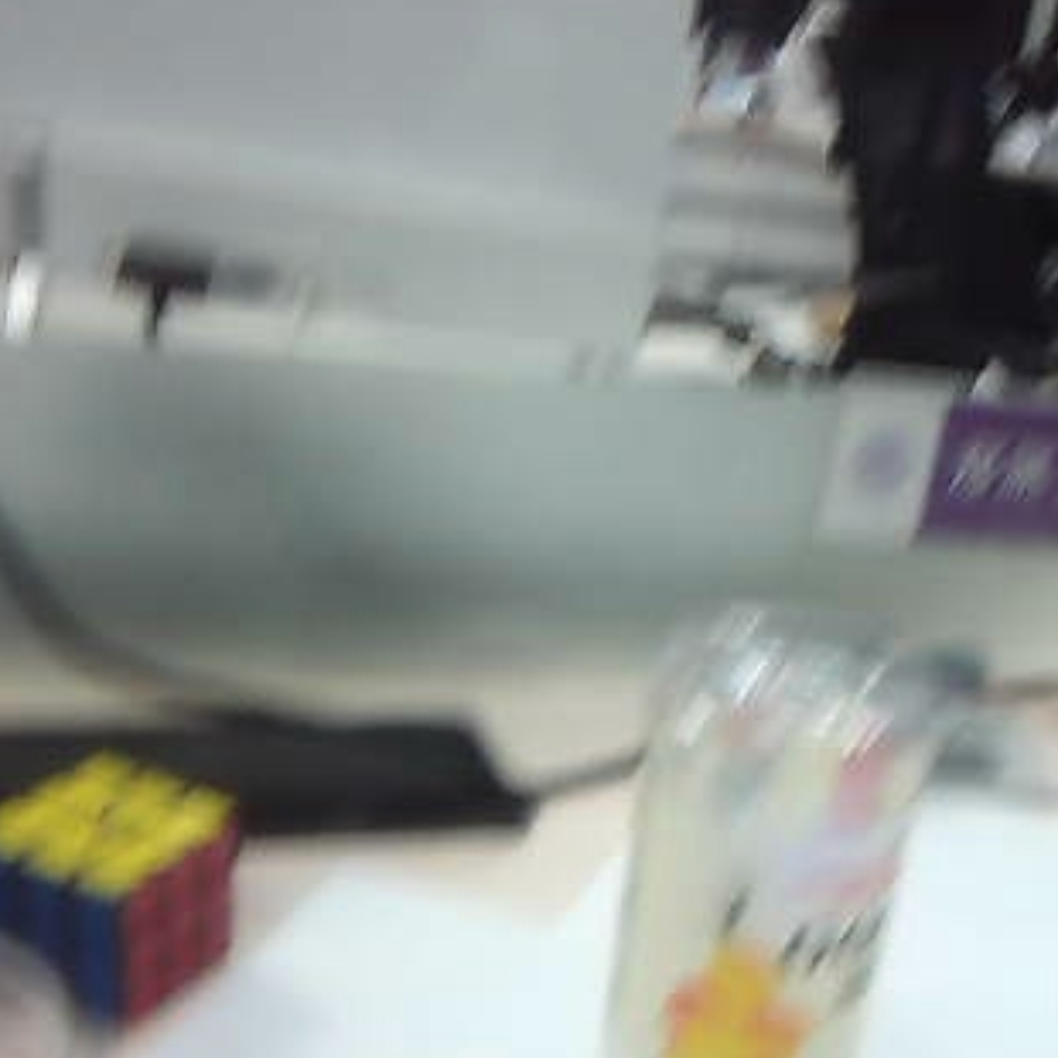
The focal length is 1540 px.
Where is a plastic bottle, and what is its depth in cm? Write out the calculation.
Location: (762, 950)
Opposite edges: (617, 957), (860, 1026)
Span in pixels = √((860 − 617)² + (1026 − 957)²) = 253 px
Physical span ≈ 5.9 cm
Distance = focal length × physical span / span in pixels = 1540 × 5.9 / 253 = 35.9 cm
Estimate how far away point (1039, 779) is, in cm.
76.9
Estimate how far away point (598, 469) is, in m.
0.74
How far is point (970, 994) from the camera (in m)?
0.59
